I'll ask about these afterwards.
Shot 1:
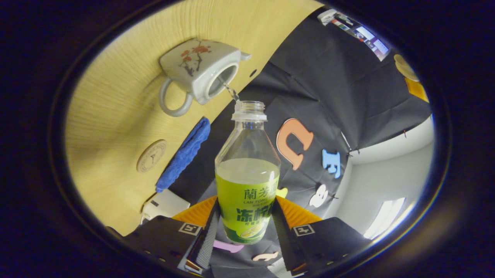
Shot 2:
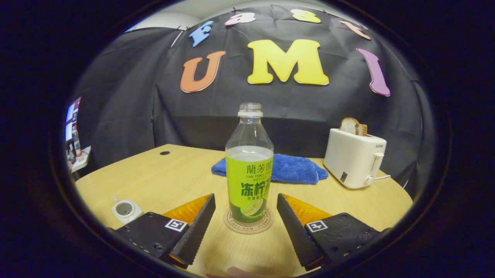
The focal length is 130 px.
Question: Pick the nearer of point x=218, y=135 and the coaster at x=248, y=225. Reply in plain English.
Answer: The coaster at x=248, y=225 is nearer.

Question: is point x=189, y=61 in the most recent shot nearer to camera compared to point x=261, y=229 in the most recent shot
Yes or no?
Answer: No.

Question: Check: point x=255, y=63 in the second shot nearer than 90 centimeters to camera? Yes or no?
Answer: Yes.

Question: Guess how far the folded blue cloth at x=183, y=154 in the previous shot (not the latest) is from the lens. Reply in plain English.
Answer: I'd say 33.4 centimeters.

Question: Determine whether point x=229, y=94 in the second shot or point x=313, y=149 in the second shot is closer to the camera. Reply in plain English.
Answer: It's point x=313, y=149 in the second shot.

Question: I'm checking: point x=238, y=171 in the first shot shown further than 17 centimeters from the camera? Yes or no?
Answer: No.

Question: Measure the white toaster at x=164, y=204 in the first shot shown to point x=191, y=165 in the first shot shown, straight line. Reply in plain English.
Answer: I get 26.7 centimeters.

